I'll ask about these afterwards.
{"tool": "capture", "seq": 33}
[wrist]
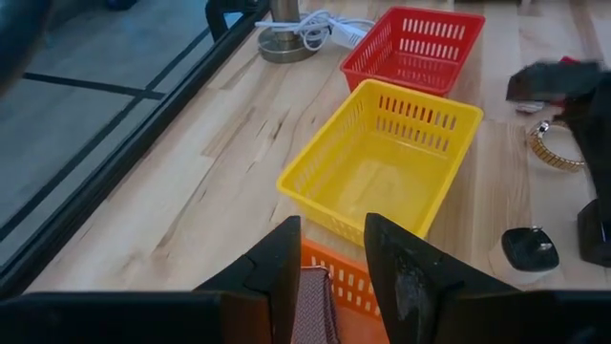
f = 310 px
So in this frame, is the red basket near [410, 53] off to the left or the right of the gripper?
Right.

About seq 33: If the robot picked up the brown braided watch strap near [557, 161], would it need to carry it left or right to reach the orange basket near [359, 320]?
Left.

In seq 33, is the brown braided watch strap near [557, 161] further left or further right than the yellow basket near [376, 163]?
Right.

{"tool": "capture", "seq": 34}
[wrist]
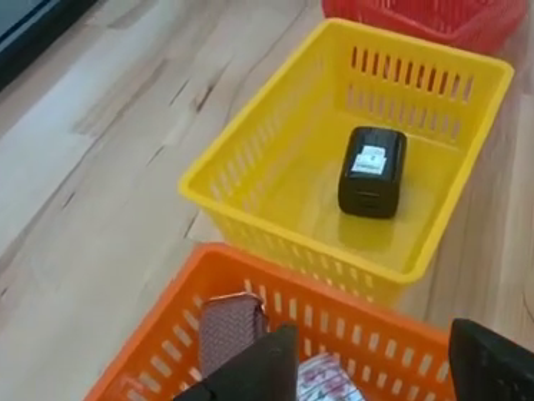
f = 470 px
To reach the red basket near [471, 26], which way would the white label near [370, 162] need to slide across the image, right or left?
Right.

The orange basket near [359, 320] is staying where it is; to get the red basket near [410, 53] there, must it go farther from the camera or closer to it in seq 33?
Closer.

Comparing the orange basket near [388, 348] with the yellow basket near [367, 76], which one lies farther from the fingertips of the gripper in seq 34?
The yellow basket.

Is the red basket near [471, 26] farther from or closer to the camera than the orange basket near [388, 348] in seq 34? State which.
Farther.

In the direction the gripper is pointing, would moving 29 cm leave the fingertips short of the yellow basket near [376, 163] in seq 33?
No.

